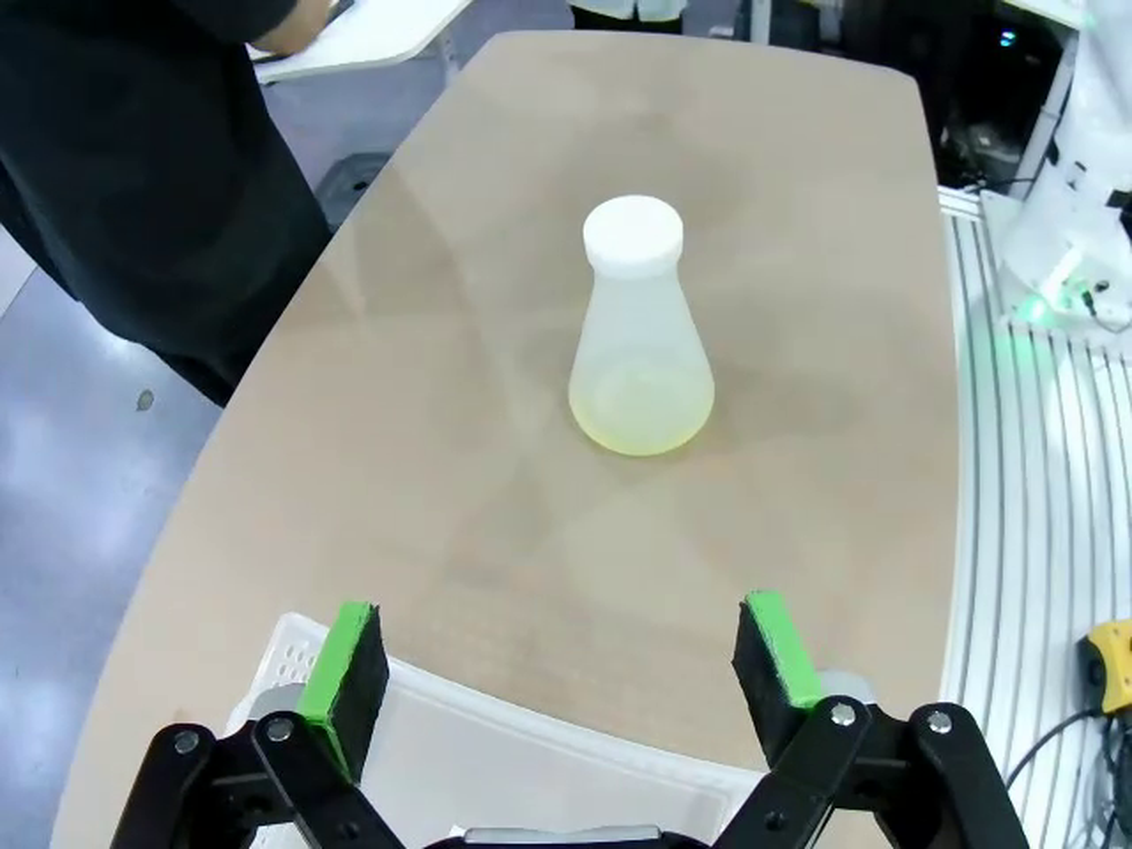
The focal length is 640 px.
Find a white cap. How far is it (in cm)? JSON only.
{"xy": [634, 234], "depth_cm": 31.9}
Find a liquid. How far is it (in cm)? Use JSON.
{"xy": [642, 405], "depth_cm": 40.6}
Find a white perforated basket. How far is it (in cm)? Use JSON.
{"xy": [466, 759], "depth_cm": 35.7}
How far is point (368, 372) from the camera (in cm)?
51.8
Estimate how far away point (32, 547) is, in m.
1.378
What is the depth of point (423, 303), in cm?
55.0
